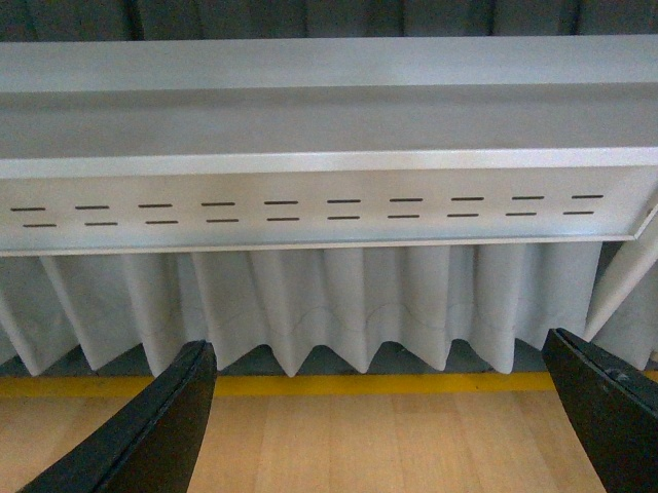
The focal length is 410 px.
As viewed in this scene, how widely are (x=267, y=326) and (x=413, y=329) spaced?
0.933ft

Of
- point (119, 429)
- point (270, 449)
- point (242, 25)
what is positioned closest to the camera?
point (119, 429)

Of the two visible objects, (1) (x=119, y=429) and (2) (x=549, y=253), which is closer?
(1) (x=119, y=429)

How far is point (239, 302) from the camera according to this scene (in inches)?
31.04

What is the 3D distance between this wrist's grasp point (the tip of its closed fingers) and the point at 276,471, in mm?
666

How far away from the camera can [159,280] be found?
0.729 metres

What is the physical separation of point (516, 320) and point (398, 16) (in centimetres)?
57.3

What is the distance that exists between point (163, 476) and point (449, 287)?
0.747 metres

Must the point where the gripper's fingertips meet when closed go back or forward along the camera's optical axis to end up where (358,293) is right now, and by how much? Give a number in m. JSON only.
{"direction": "forward", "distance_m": 0.644}

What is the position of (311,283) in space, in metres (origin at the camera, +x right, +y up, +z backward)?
(-0.035, -0.061, -0.774)

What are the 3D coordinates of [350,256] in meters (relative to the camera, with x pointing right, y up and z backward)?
(0.034, -0.008, -0.685)

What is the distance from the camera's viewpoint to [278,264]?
0.700 metres

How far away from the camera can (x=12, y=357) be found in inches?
30.20

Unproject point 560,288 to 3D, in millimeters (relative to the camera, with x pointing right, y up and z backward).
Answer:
(408, -65, -717)

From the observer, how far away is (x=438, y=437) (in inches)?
28.04

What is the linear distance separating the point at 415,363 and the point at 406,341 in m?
0.066

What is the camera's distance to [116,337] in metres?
0.775

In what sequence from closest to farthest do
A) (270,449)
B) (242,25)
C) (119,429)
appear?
(119,429) < (242,25) < (270,449)

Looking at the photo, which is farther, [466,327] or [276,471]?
[466,327]

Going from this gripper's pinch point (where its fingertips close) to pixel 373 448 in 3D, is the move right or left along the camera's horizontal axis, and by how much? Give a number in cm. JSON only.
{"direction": "right", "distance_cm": 6.8}

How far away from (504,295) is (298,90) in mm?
491

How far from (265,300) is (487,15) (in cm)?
56.9

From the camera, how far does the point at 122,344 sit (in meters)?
0.760

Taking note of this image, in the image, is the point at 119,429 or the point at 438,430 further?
the point at 438,430

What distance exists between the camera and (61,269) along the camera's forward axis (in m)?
0.729

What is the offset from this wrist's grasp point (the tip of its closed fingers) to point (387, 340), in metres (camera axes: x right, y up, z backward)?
(0.102, -0.148, -0.683)

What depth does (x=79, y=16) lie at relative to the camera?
58.1 cm
